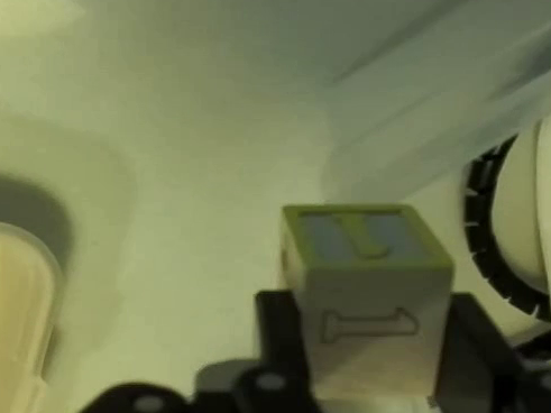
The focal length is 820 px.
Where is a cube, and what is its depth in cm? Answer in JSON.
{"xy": [369, 313], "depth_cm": 15.9}
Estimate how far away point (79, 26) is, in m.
0.27
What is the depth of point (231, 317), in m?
0.33
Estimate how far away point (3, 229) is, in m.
0.27
